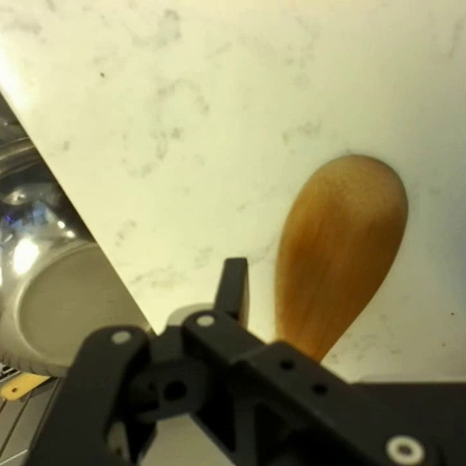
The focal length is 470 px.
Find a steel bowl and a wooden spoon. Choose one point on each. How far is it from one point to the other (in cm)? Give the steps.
Steel bowl: pixel (21, 288), depth ≈ 41.9 cm
Wooden spoon: pixel (343, 227), depth ≈ 21.6 cm
Offset in the image plane ≈ 26.7 cm
Depth offset = 41.9 − 21.6 = 20.3 cm
Total distance = √(offset in the image plane² + depth offset²) = √(26.7² + 20.3²) = 33.5 cm
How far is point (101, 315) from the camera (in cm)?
46.3
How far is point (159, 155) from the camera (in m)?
0.205
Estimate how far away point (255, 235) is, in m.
0.226
